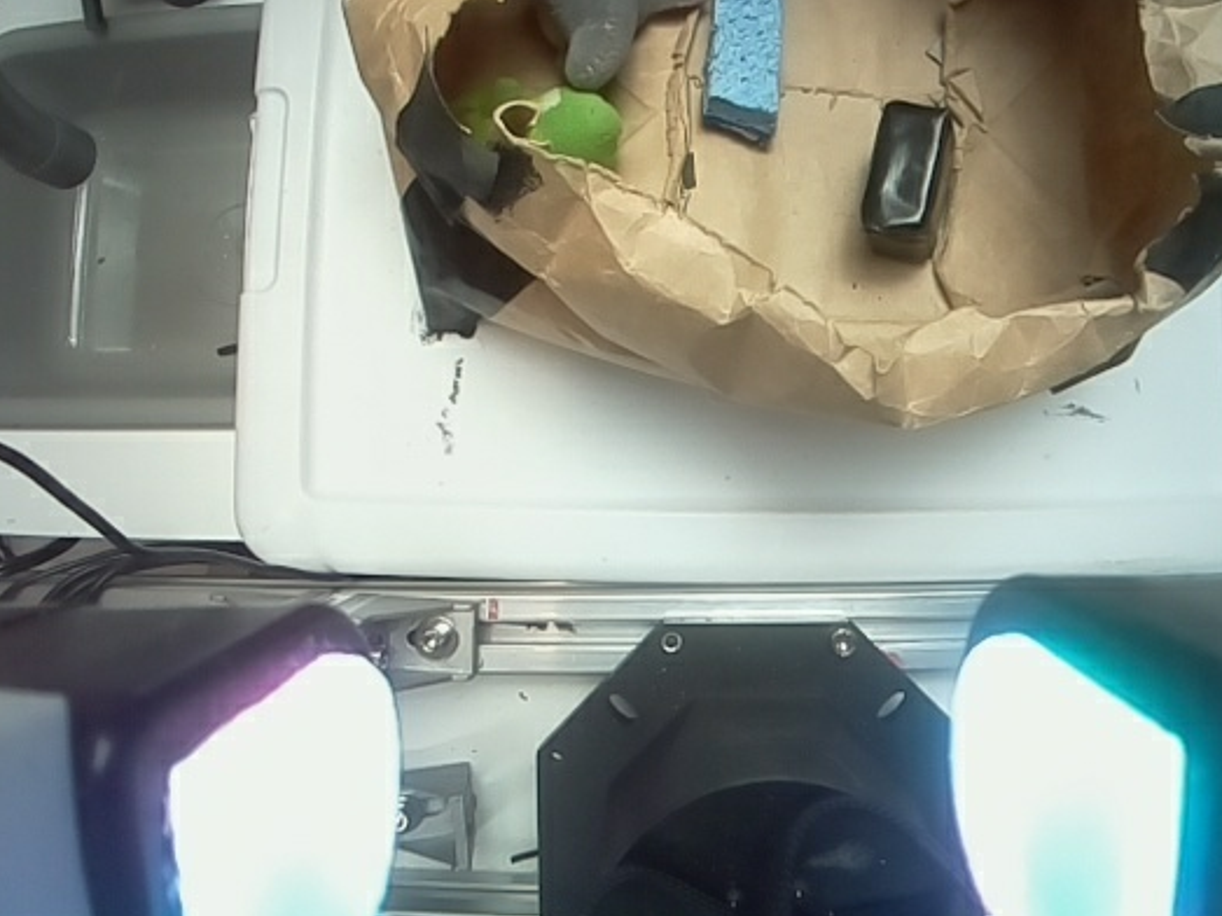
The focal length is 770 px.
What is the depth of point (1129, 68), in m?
0.28
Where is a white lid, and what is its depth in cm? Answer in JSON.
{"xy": [755, 463], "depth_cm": 28.4}
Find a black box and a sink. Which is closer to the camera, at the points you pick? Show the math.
Black box: pixel (907, 178), depth: about 25.1 cm
Sink: pixel (78, 274), depth: about 30.9 cm
Comparison: 25.1 < 30.9
Answer: black box
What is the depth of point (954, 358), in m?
0.17
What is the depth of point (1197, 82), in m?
0.19
